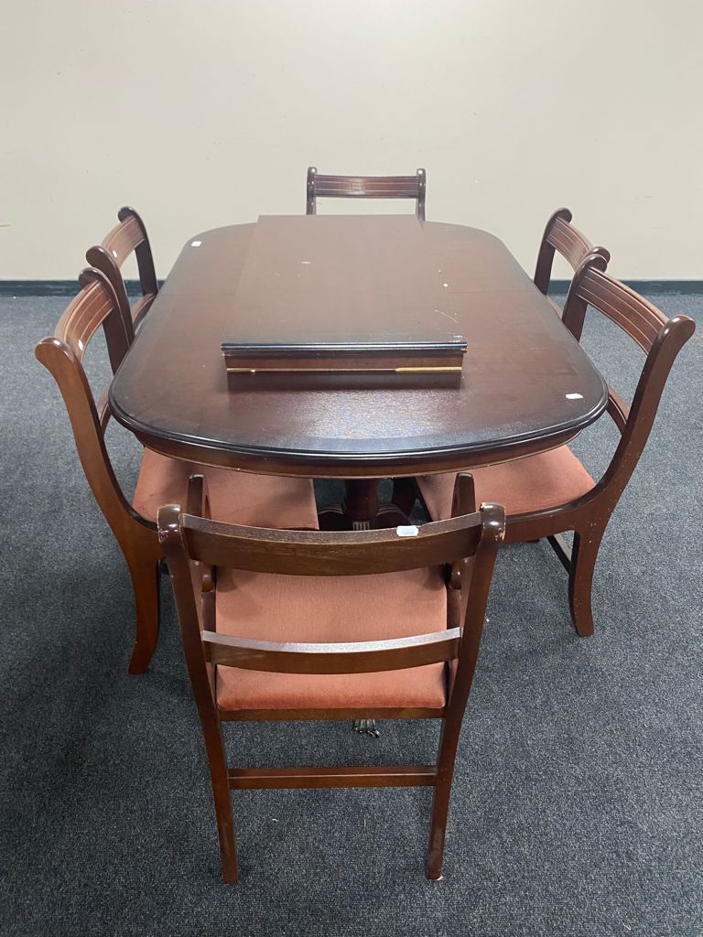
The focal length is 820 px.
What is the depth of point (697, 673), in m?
1.867
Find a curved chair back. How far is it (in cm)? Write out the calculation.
Location: (81, 394)
Edge pixels: (80, 274), (121, 541)
Size in the image = √((121 - 80)² + (541 - 274)²) = 270 px
True size ≈ 49.2 cm
Depth = focal length · true size / size in the image = 820 · 49.2 / 270 = 149.4 cm
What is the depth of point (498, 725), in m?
1.751
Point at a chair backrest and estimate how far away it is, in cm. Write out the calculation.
Location: (321, 562)
Edge pixels: (176, 593), (491, 579)
Size in the image = √((491 - 176)² + (593 - 579)²) = 315 px
True size ≈ 41.0 cm
Depth = focal length · true size / size in the image = 820 · 41.0 / 315 = 106.7 cm
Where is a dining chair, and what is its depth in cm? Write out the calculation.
Location: (329, 640)
Edge pixels: (181, 629), (476, 649)
Size in the image = √((476 - 181)² + (649 - 629)²) = 296 px
True size ≈ 47.4 cm
Depth = focal length · true size / size in the image = 820 · 47.4 / 296 = 131.3 cm
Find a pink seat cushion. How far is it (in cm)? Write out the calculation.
Location: (330, 624)
Edge pixels: (221, 631), (445, 626)
Size in the image = √((445 - 221)² + (631 - 626)²) = 224 px
True size ≈ 38.1 cm
Depth = focal length · true size / size in the image = 820 · 38.1 / 224 = 139.5 cm
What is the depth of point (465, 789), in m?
1.635
